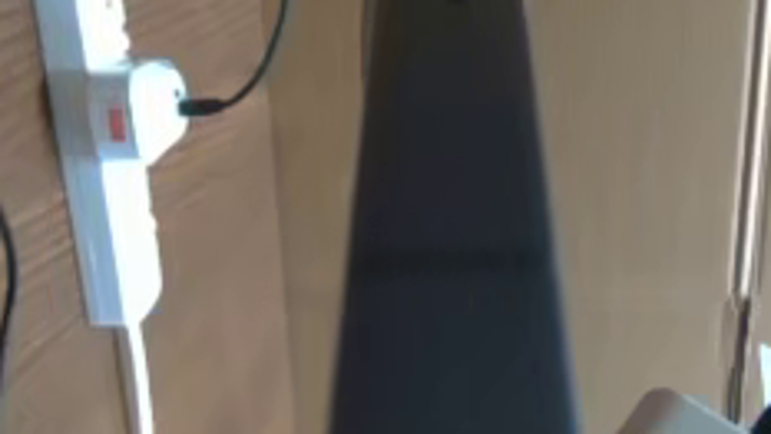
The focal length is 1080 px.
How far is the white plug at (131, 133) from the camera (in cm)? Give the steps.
Actual size ~ 6.8 cm
Edge pixels: (61, 146), (188, 124)
Size in the image = sqrt((188 - 61)**2 + (146 - 124)**2) = 129 px
Distance = focal length * actual size / size in the image = 1080 * 6.8 / 129 = 56.9 cm
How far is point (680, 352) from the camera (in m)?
1.028
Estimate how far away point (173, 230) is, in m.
0.747
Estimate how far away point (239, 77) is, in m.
0.884
